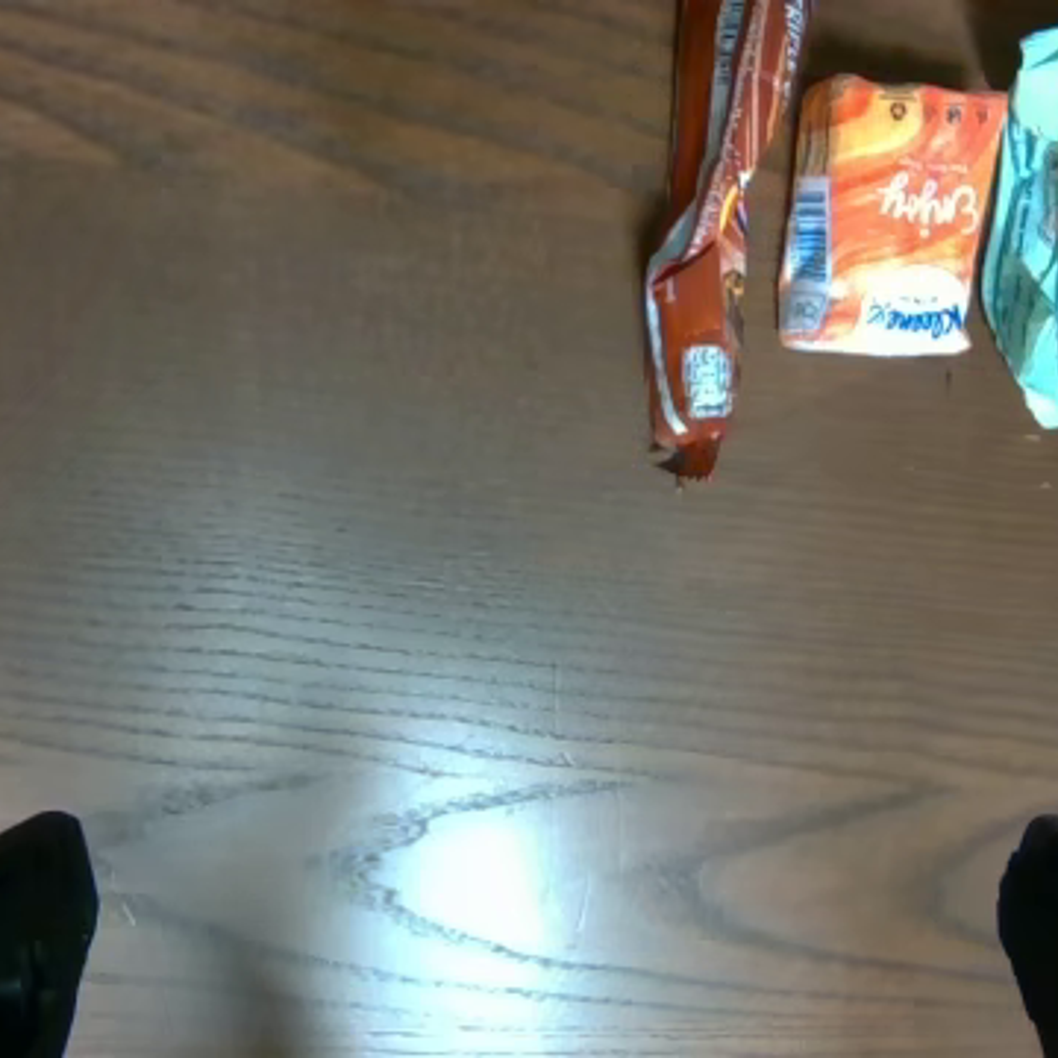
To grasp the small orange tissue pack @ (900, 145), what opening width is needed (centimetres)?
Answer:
5.3 centimetres wide.
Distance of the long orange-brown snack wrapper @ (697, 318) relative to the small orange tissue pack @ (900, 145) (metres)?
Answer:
My estimate is 0.073 metres.
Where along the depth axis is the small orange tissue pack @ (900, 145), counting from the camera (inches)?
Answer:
That's 10.1 inches.
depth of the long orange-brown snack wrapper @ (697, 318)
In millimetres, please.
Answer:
Estimated at 254 millimetres.
